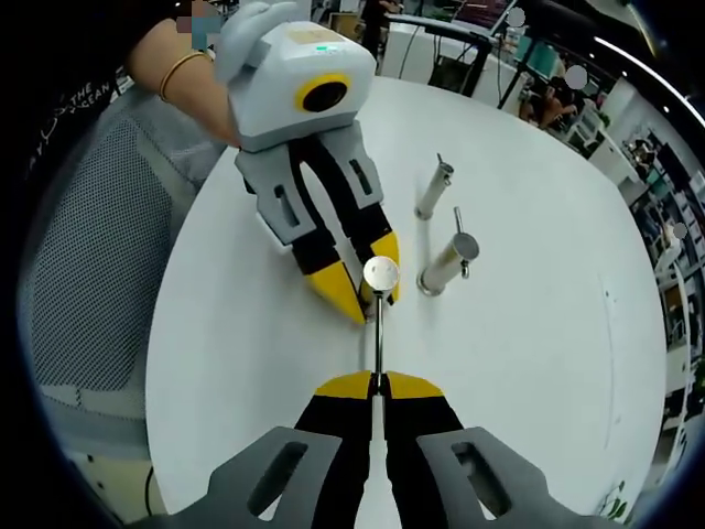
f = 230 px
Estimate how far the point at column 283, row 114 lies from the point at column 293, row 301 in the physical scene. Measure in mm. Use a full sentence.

In the real scene, the point at column 293, row 301 and the point at column 283, row 114 are separated by 130 mm, point to point.

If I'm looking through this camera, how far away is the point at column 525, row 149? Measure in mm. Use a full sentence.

In camera coordinates, the point at column 525, row 149 has a depth of 341 mm.

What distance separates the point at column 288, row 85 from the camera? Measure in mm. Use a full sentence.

The depth of the point at column 288, row 85 is 69 mm.

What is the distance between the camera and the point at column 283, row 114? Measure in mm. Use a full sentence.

The point at column 283, row 114 sits 87 mm from the camera.

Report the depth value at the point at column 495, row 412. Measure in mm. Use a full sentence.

In camera coordinates, the point at column 495, row 412 has a depth of 149 mm.

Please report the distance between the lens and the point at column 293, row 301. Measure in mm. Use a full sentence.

From the viewpoint of this photo, the point at column 293, row 301 is 172 mm away.

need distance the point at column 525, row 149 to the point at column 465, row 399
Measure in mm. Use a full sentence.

The point at column 525, row 149 and the point at column 465, row 399 are 457 mm apart.

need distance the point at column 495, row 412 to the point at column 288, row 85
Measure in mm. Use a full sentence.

The direct distance between the point at column 495, row 412 and the point at column 288, row 85 works out to 255 mm.

